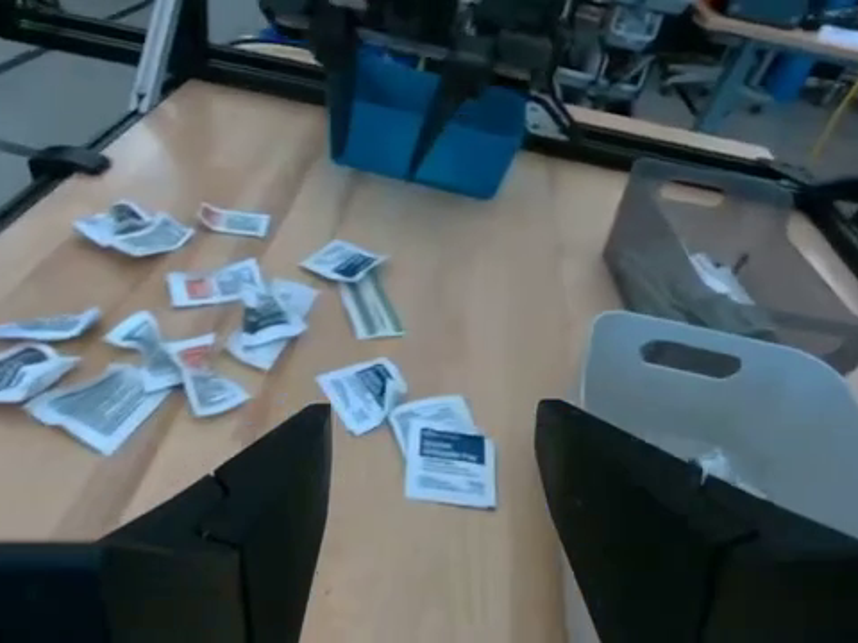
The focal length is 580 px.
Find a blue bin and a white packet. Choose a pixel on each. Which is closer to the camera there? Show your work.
Blue bin: at (463, 168), depth: about 53.8 cm
White packet: at (100, 408), depth: about 31.1 cm
Comparison: 31.1 < 53.8
Answer: white packet
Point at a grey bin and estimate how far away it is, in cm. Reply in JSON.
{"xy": [744, 279], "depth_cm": 50.3}
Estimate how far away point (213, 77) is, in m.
0.66
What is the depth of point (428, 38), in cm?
36.3
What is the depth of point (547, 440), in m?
0.10
